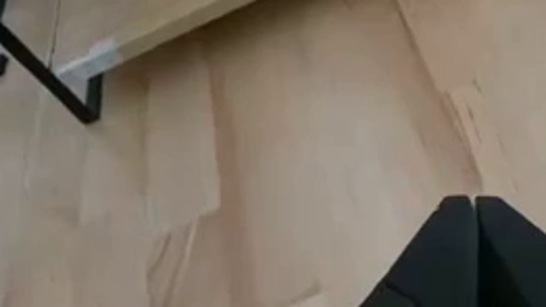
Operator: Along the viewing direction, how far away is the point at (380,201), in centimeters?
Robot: 35.1 cm
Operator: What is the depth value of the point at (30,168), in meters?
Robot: 0.505 m
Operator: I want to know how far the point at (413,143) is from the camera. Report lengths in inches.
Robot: 14.4 in
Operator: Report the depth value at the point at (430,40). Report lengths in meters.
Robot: 0.408 m
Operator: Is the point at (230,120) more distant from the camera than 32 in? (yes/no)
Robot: No
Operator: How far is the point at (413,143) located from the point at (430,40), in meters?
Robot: 0.080 m
